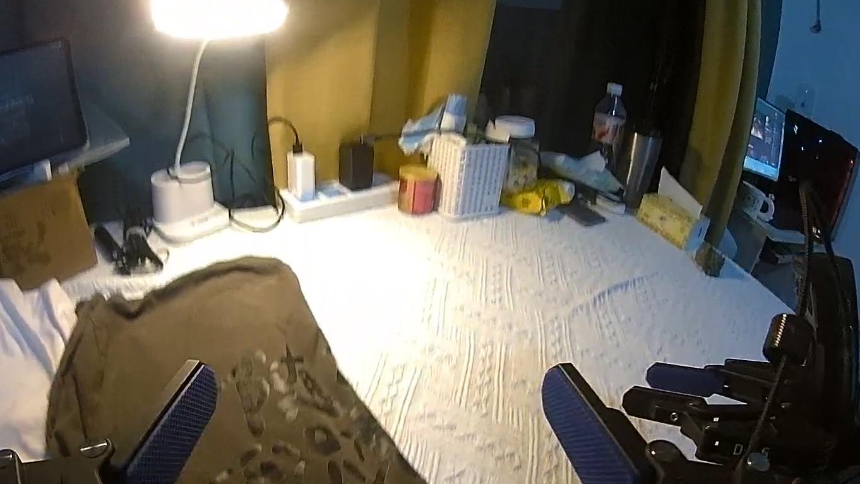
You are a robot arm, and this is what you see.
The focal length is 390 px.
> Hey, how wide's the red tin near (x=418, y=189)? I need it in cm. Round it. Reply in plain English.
The real width of the red tin near (x=418, y=189) is roughly 6 centimetres.
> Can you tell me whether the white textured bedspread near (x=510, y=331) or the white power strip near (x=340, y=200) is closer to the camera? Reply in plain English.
Between the white textured bedspread near (x=510, y=331) and the white power strip near (x=340, y=200), the lens is nearest to the white textured bedspread.
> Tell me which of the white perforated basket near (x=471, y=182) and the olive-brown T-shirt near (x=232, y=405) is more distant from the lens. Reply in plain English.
Of the two, the white perforated basket near (x=471, y=182) and the olive-brown T-shirt near (x=232, y=405), the farther is the white perforated basket.
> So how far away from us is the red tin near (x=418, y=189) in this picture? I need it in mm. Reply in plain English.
From where the picture was taken, the red tin near (x=418, y=189) is about 538 millimetres away.
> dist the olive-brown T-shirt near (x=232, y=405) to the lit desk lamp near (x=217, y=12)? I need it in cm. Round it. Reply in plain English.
The direct distance between the olive-brown T-shirt near (x=232, y=405) and the lit desk lamp near (x=217, y=12) works out to 34 centimetres.
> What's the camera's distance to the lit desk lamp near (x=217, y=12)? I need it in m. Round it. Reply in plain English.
The lit desk lamp near (x=217, y=12) appears at a camera distance of 0.30 metres.
